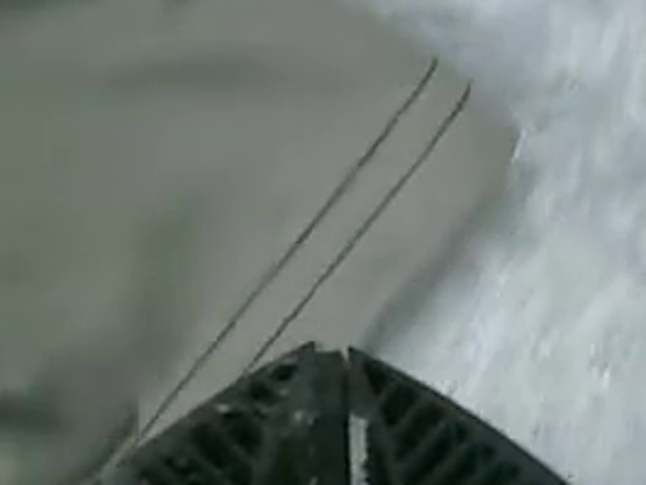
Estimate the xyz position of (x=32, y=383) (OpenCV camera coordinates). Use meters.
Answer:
(-0.050, 0.024, 0.196)

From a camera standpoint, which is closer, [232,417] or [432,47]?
[232,417]

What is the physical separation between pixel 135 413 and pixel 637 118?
103 mm

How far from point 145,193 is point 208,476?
0.09m

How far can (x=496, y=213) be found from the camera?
0.20m

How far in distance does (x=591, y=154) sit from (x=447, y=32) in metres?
0.03

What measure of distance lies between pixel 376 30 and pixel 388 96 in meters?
0.01

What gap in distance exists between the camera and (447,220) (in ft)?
0.63

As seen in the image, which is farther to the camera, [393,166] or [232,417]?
[393,166]

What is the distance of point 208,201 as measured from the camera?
0.19 m

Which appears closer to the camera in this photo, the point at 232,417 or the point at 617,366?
the point at 232,417

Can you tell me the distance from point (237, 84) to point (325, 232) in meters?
0.03

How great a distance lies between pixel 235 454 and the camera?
0.11 meters

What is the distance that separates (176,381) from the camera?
0.20 meters

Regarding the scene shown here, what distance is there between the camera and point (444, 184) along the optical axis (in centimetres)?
19.1

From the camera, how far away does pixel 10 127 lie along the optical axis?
0.18 metres

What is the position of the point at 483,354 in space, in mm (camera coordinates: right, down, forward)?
(30, 21, 204)

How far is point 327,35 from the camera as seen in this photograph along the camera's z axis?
185mm

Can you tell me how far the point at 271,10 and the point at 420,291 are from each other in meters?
0.06

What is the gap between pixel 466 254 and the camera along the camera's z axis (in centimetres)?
19.9

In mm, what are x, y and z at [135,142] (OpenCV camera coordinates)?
(-31, -17, 188)
